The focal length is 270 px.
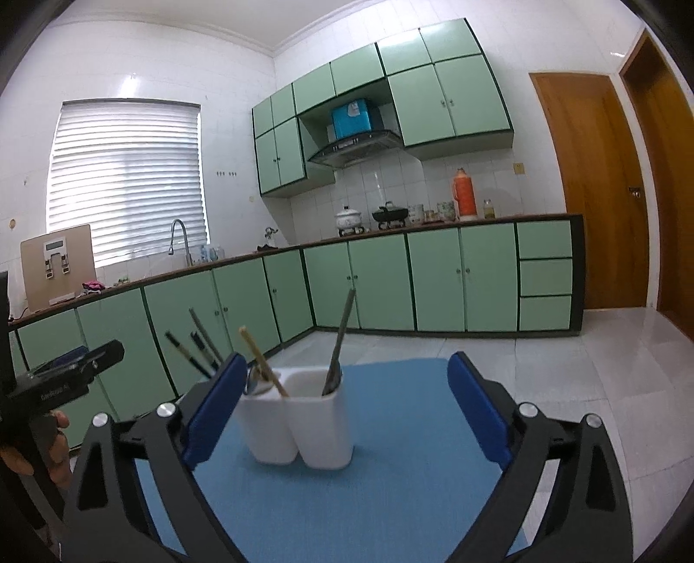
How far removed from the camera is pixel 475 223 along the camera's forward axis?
1.459 metres

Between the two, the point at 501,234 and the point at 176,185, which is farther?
the point at 176,185

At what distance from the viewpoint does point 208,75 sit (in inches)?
71.76

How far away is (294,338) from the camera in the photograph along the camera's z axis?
7.030 feet

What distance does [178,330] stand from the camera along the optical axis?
131.8cm

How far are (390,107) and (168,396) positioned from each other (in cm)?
281.4

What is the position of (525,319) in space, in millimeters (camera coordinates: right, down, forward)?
(1116, 224, 1402)

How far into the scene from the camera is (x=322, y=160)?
6.914ft

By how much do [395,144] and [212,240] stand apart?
5.711 ft

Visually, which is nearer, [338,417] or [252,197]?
[338,417]

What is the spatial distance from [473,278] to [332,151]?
1.443 metres

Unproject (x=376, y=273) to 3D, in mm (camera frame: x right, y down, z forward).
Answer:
(200, -78, 1915)

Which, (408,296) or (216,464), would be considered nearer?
(216,464)

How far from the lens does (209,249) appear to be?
201.5 centimetres

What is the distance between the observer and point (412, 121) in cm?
157.1

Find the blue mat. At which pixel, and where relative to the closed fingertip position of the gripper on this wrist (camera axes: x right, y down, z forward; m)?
(390, 498), offset (0.045, 0.203, 0.093)

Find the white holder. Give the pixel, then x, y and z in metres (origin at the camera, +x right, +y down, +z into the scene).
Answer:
(303, 424), at (-0.051, 0.160, 0.271)

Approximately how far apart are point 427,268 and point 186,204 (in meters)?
1.955

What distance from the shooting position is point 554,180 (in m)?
1.470
